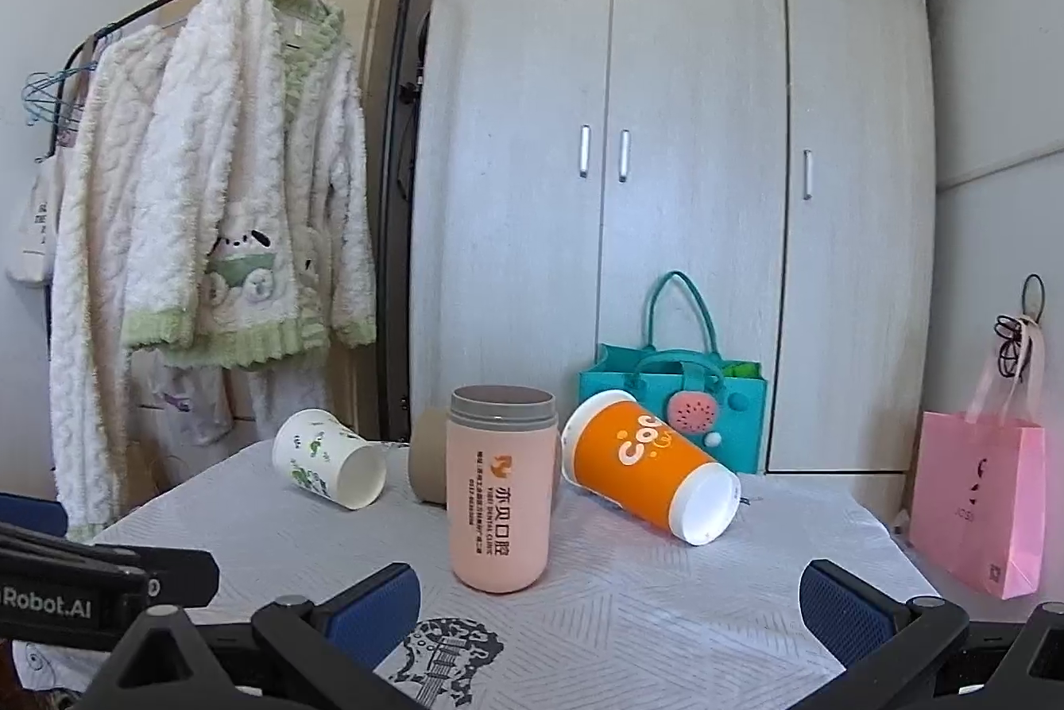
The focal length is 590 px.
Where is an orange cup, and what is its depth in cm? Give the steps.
Pixel: (624, 455)
Endpoints: (628, 510), (672, 428)
Apparent span = √((672 - 628)² + (510 - 428)²) = 93 px
True span ≈ 6.9 cm
Depth = focal length · true span / apparent span = 590 · 6.9 / 93 = 43.8 cm
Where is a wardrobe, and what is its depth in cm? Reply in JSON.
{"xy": [651, 89], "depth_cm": 96.6}
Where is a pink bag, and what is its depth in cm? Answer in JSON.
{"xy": [978, 516], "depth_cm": 80.4}
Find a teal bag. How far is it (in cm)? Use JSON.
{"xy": [709, 397], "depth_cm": 89.5}
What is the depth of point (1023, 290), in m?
0.799
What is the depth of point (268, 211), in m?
0.710
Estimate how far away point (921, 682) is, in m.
0.066
